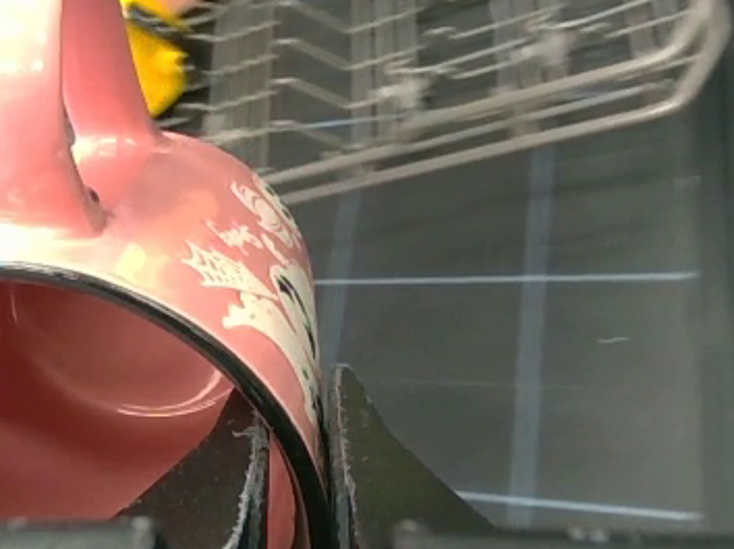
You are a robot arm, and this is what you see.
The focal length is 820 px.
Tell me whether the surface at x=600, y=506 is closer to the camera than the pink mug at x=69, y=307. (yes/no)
No
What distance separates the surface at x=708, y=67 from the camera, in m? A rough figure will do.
The camera is 0.39 metres from the surface at x=708, y=67.
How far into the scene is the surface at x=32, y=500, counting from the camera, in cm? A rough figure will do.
Somewhere near 16 centimetres.
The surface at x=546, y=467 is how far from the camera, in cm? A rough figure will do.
Roughly 37 centimetres from the viewpoint.
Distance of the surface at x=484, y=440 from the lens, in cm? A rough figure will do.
I'd say 38 centimetres.
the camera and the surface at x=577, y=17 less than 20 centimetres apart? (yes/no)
No
